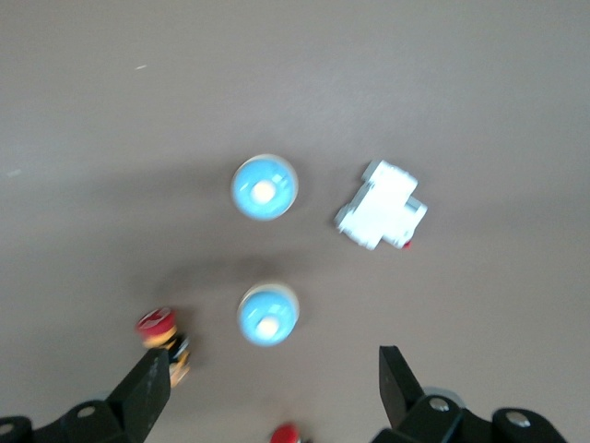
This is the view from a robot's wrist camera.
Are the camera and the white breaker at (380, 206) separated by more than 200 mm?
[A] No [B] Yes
B
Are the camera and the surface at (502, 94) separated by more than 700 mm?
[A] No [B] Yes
A
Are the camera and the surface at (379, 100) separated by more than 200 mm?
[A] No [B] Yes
B
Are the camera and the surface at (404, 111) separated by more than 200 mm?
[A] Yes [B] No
A
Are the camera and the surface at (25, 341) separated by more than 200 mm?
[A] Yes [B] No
A
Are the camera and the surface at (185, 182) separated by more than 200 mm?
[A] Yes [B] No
A
